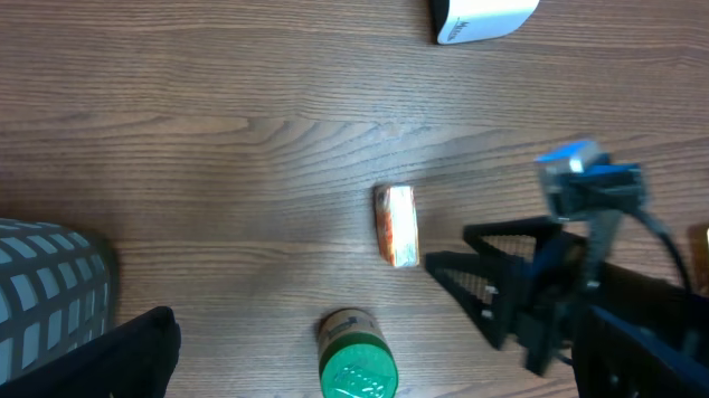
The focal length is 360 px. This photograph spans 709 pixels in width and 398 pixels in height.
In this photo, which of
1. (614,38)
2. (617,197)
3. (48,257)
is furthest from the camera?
(614,38)

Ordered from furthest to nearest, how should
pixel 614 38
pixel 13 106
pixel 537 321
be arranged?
1. pixel 614 38
2. pixel 13 106
3. pixel 537 321

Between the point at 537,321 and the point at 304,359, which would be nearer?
the point at 537,321

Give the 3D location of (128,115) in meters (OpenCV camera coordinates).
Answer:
(-0.216, -0.080, 0.346)

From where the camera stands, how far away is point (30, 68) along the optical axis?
0.335 m

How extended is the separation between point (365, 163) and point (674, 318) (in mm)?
264

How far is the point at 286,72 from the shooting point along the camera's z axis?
0.361 meters

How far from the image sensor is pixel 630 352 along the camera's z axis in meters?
0.073

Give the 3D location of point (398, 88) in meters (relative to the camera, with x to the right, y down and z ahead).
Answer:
(0.046, -0.114, 0.375)

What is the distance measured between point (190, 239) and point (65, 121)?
0.159 meters

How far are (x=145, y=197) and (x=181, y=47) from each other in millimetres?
149

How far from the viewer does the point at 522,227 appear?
0.904 feet

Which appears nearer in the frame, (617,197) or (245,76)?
(617,197)

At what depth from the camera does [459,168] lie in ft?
1.270

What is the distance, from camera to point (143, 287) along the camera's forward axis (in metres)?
0.356

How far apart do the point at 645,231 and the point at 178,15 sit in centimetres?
55.8

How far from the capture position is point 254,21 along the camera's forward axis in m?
0.356

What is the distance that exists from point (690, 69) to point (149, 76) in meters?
0.590

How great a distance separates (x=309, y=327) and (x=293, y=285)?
4.7 cm

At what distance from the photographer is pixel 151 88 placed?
1.140ft

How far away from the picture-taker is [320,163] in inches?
14.55

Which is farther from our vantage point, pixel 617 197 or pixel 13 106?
pixel 13 106

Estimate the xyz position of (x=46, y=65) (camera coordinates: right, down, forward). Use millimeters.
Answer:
(-286, -124, 336)
